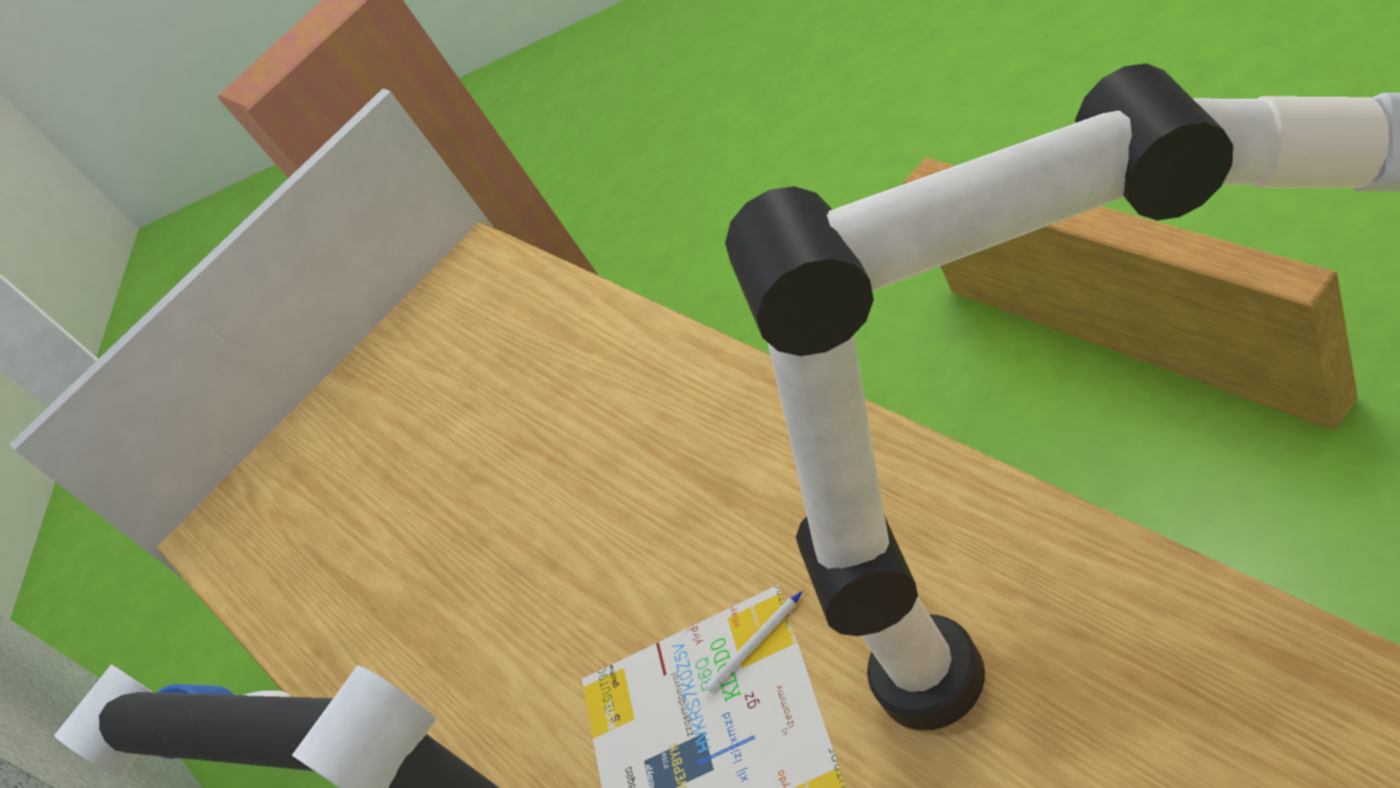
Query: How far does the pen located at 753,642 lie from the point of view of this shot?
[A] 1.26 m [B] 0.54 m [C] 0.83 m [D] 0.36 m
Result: [A] 1.26 m
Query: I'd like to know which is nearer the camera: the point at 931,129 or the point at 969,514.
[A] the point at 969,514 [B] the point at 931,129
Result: [A] the point at 969,514
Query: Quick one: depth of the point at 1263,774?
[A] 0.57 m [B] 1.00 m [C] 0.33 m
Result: [B] 1.00 m
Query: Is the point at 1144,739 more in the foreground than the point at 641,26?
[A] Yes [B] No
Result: [A] Yes
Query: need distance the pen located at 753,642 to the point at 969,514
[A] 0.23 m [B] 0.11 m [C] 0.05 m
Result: [A] 0.23 m
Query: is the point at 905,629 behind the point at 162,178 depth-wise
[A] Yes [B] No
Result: [B] No
